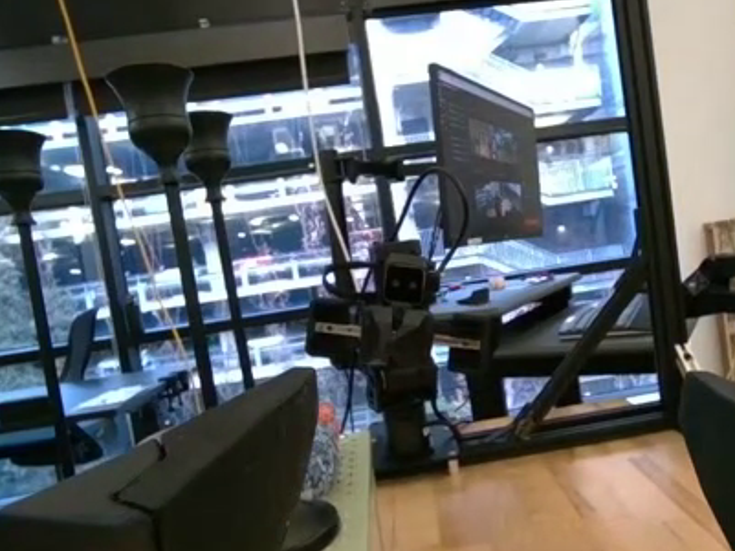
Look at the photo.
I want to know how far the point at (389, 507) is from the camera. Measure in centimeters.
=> 68.0 cm
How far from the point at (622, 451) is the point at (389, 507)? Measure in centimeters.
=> 30.3 cm
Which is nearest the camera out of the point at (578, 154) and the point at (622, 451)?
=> the point at (622, 451)
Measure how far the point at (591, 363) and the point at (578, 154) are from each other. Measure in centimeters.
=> 257.3 cm
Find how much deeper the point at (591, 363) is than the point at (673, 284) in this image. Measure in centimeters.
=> 31.7 cm
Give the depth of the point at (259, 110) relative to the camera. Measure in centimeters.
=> 340.8 cm
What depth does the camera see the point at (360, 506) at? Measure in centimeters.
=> 36.5 cm
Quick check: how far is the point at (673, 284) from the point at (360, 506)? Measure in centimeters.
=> 56.6 cm
